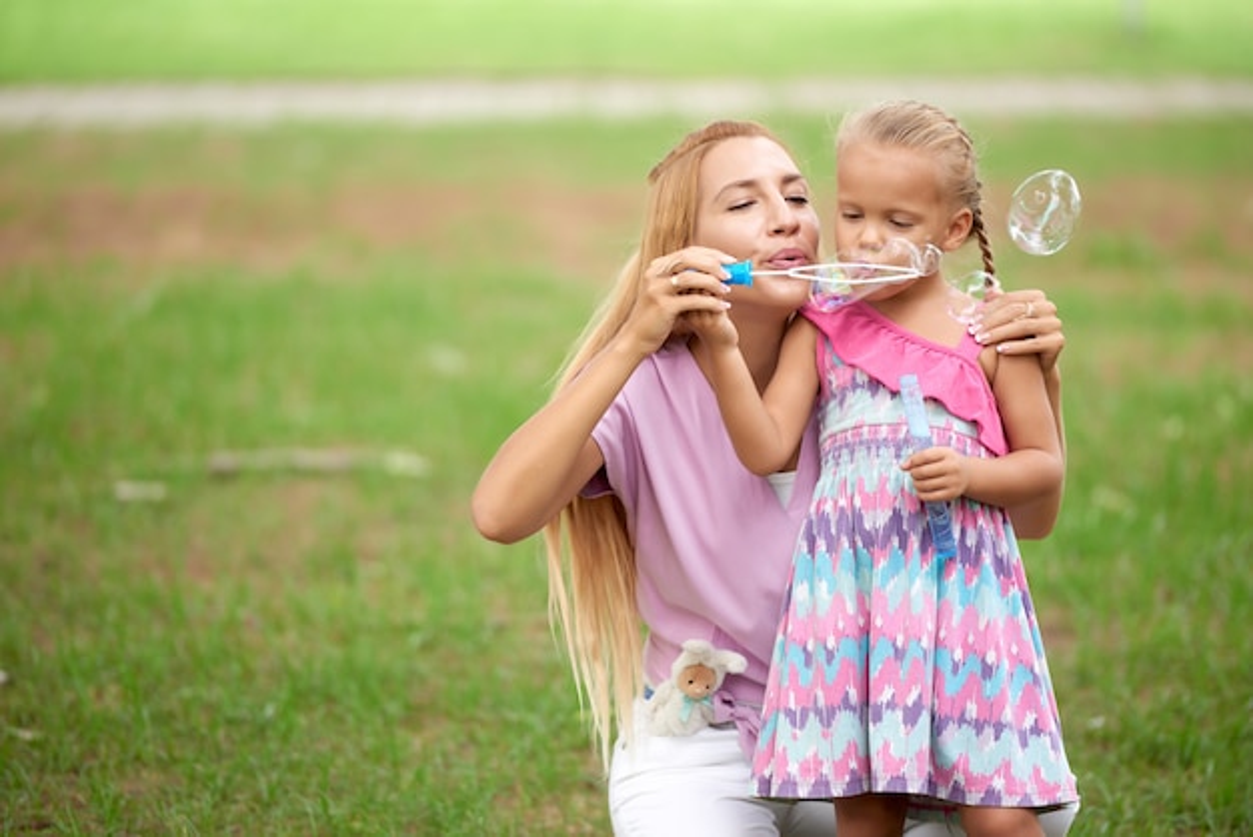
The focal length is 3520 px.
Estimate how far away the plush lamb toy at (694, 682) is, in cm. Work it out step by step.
Edge pixels: (720, 649), (660, 736)
Physical size ≈ 17.6 cm
Size in pixels = √((720 - 660)² + (736 - 649)²) = 106 px
Depth = focal length × physical size / size in pixels = 3520 × 17.6 / 106 = 584.5 cm
